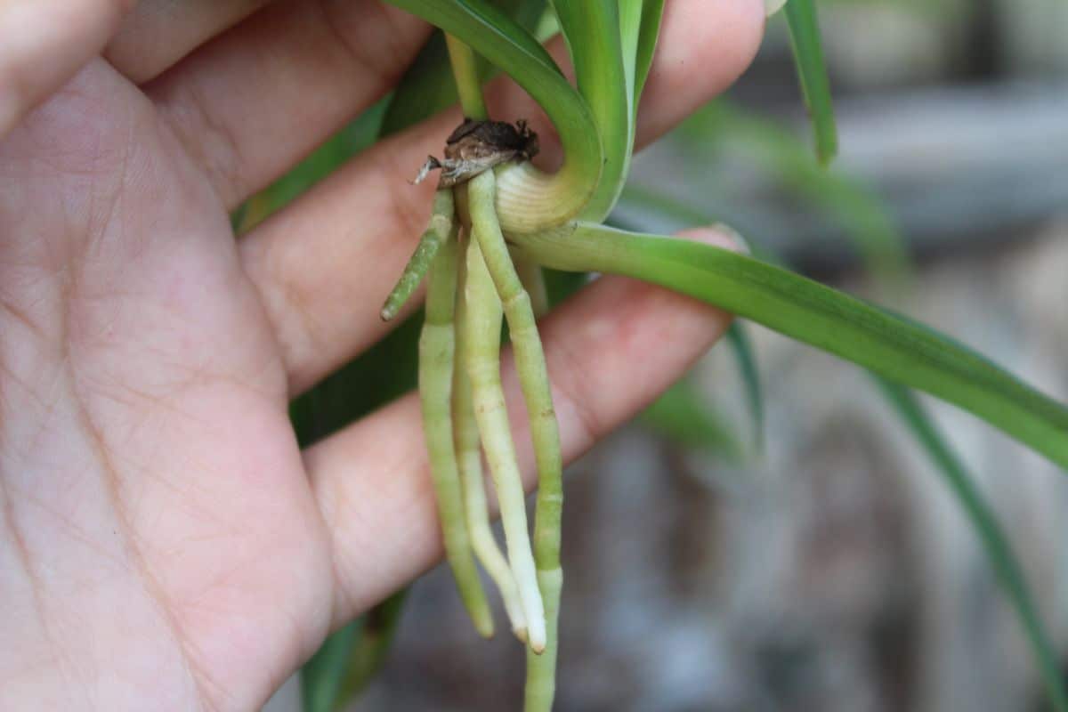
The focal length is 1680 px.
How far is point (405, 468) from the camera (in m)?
0.22
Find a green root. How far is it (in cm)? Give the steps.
Position in the image: (444, 432)
Edges: (448, 236), (480, 633)
Apparent size = sqrt((480 - 448)**2 + (633 - 236)**2) = 398 px
Physical size ~ 4.8 cm
Distance from the camera = focal length * physical size / apparent size = 1680 * 4.8 / 398 = 20.3 cm
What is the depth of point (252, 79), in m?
0.21
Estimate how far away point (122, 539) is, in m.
0.21
